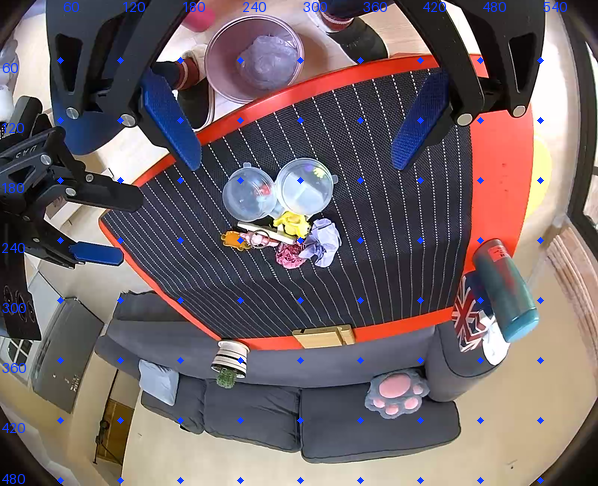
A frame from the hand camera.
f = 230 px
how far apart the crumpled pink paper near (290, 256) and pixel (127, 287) roughly 180.2 cm
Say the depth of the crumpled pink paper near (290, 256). roughly 28.5 cm
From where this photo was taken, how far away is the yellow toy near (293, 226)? roughly 25.7 cm
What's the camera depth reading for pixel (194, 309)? roughly 47.8 cm
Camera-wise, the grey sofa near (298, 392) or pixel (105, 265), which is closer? the grey sofa near (298, 392)
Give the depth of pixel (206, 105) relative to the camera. roughly 58.9 cm
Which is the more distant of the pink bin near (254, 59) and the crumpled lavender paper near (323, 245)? the pink bin
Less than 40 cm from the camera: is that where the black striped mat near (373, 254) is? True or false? true
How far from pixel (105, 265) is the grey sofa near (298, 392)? roughly 162.0 cm
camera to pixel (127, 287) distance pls roughly 142.4 cm
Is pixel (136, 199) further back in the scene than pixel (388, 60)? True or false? false
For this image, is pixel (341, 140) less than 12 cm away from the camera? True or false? false
